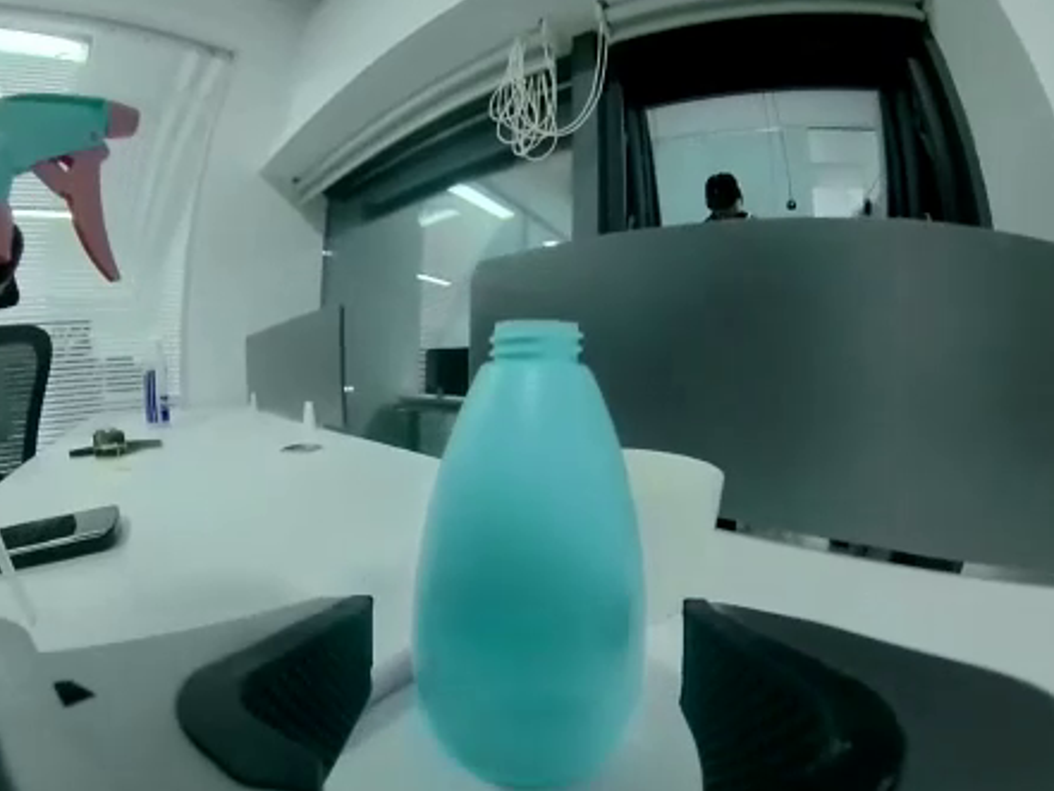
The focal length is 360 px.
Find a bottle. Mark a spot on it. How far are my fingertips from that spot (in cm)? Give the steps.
Where the fingertips would meet: at (492, 593), depth ≈ 10.7 cm
Bottle: at (527, 641), depth ≈ 7.7 cm
Ahead = object depth - fingertip depth = 7.7 - 10.7 = -3.0 cm
Right of the fingertips ≈ 1.0 cm
Down from the fingertips ≈ -0.2 cm
Total distance = √(ahead² + right² + down²) = √((-3.0)² + 1.0² + (-0.2)²) = 3.2 cm
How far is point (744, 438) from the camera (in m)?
0.24
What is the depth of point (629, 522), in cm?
9.2
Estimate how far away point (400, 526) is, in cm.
27.7
